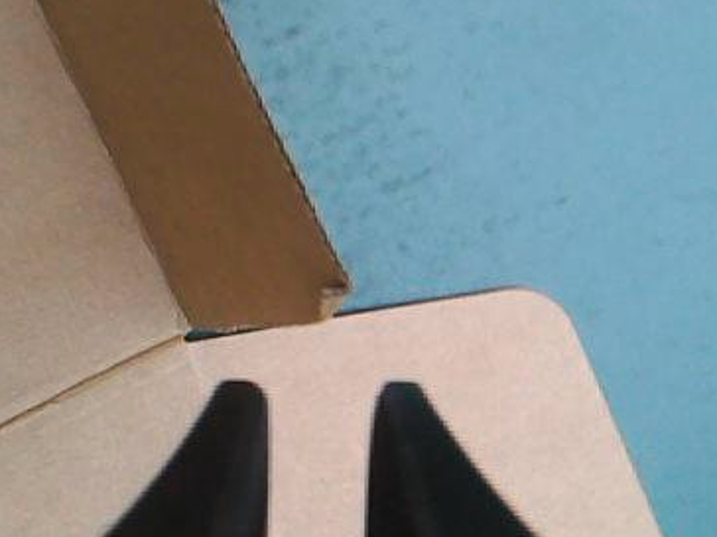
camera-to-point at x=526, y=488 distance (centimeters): 28.5
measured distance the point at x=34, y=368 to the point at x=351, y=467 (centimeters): 8.8
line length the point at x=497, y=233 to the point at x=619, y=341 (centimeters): 5.0
